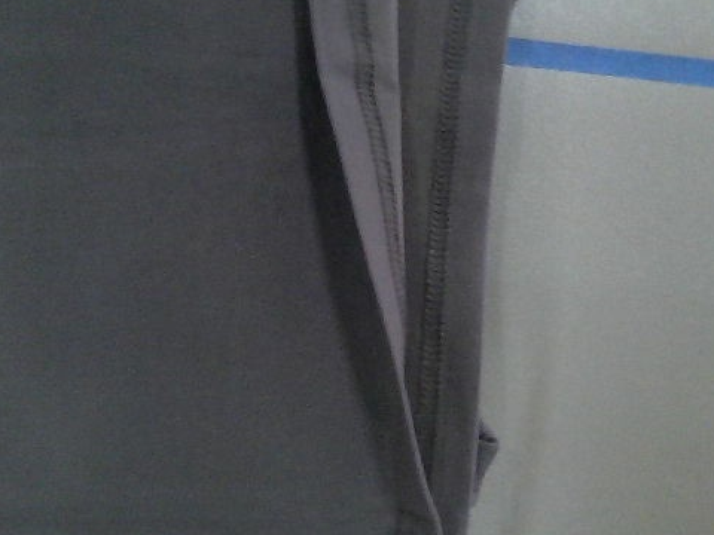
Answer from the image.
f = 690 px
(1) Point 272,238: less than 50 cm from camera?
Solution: yes
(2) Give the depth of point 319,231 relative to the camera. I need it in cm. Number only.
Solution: 24.2
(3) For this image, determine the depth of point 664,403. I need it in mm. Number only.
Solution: 243
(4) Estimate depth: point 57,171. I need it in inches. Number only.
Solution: 9.6
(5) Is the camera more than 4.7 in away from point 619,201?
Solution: yes
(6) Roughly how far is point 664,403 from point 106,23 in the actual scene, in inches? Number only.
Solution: 9.5
